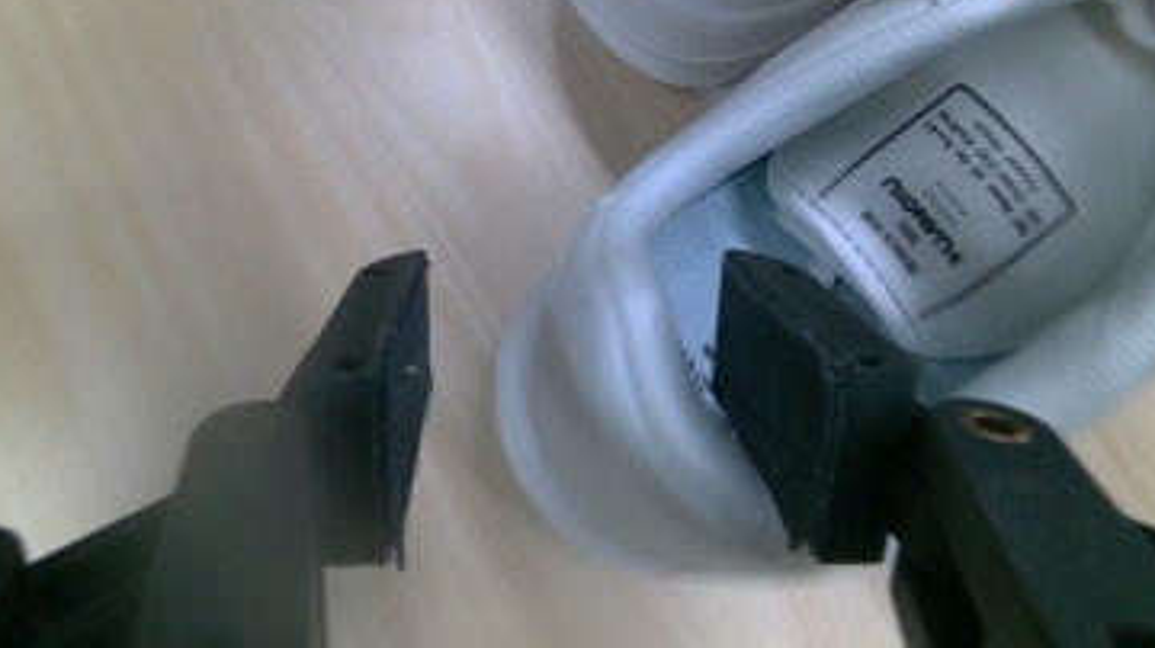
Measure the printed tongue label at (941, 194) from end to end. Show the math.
Real span ≈ 3.6 cm
Endpoints: (892, 135), (1003, 268)
Apparent span = √((1003 - 892)² + (268 - 135)²) = 173 px
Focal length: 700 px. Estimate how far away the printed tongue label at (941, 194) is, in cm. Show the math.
Depth = focal length · real span / apparent span = 700 · 3.6 / 173 = 14.6 cm
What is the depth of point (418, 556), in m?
0.195
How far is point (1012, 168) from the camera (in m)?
0.143
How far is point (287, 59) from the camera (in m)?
0.231
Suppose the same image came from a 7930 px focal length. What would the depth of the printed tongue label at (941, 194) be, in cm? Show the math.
Depth = focal length · real span / apparent span = 7930 · 3.6 / 173 = 165.0 cm
